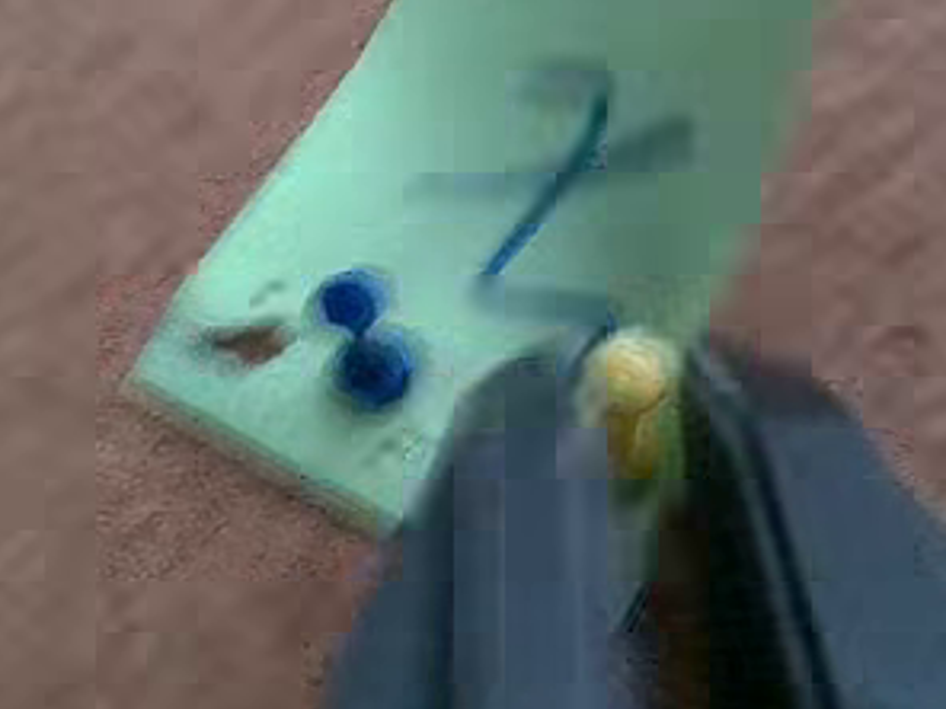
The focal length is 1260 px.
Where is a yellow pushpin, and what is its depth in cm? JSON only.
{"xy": [637, 365], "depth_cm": 9.9}
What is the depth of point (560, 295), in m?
0.116
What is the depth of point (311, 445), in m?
0.112
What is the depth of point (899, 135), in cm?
12.1
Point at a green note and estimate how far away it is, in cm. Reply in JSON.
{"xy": [551, 135], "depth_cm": 12.4}
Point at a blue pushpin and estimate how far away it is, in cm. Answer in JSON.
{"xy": [372, 372], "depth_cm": 11.2}
